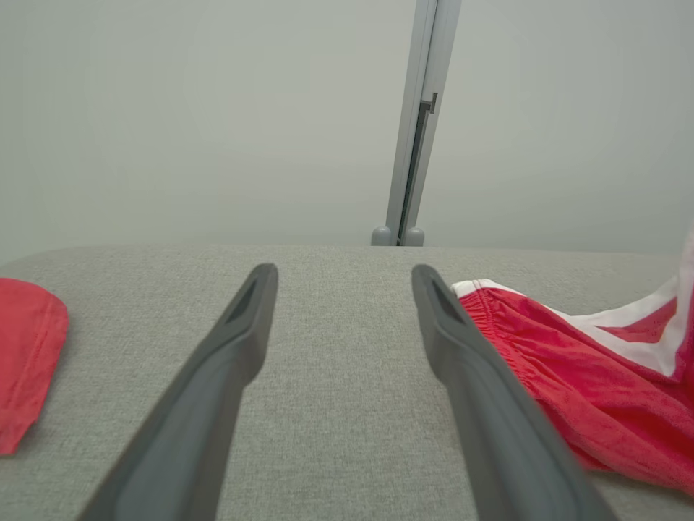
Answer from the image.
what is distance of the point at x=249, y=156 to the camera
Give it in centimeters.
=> 63.6cm
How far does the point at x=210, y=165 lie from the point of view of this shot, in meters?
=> 0.642m
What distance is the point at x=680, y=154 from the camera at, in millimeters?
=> 654mm
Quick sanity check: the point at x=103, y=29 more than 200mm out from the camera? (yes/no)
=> yes
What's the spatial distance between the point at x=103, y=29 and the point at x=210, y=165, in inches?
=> 9.8in
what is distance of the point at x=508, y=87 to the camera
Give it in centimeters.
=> 58.6cm
